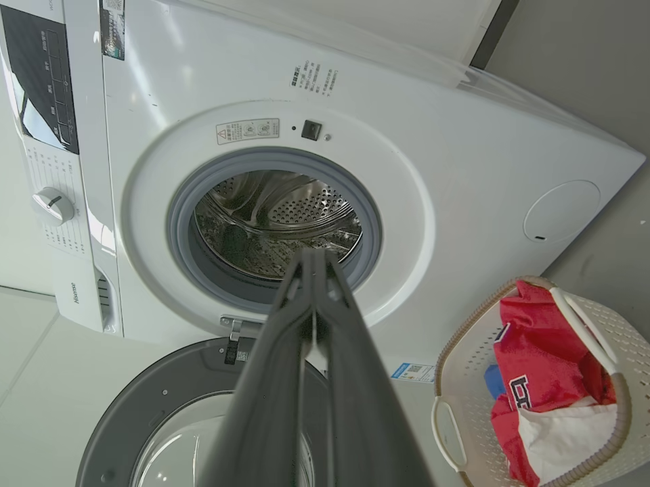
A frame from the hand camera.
Prompt: depth from camera for the spot at <353, 174>
Response: About 0.472 m.

Prompt: How far do you reckon the spot at <353, 174> is from the spot at <416, 319>?
Response: About 0.330 m.

Prompt: I want to know how far the spot at <407, 130> is from the camera.
Response: About 0.413 m.

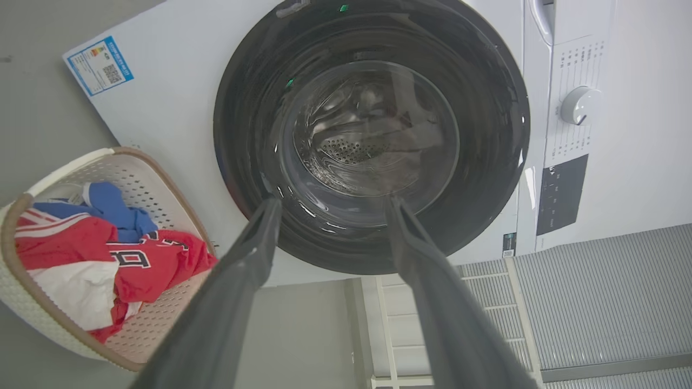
Prompt: depth from camera for the spot at <457, 104>
Response: About 0.393 m.

Prompt: How far do you reckon the spot at <166, 126> is from the spot at <607, 95>?
Response: About 0.739 m.

Prompt: I want to know how far the spot at <166, 126> is from the camera.
Response: About 0.472 m.

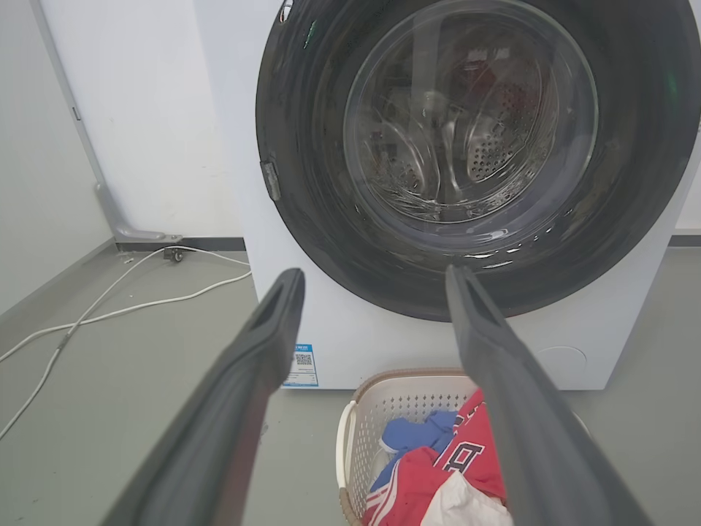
Prompt: depth from camera for the spot at <284, 252>
Response: About 0.538 m.

Prompt: How far do you reckon the spot at <290, 116> is from the spot at <291, 61>?
Response: About 0.057 m.

Prompt: I want to know how far the spot at <159, 79> is from the camera.
Response: About 0.998 m.

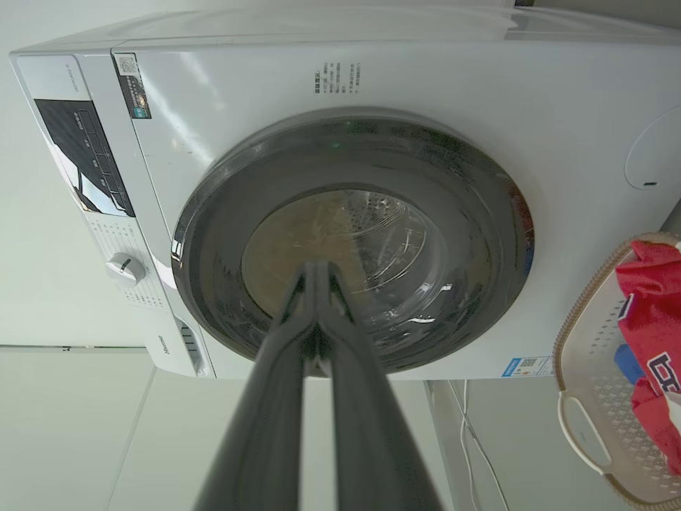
Prompt: depth from camera for the spot at <73, 260>
Response: About 1.176 m.

Prompt: How far do you reckon the spot at <317, 42> is from the spot at <572, 153>?
Response: About 0.325 m.

Prompt: I want to know how far the spot at <15, 392> is from the camera.
Response: About 1.183 m.

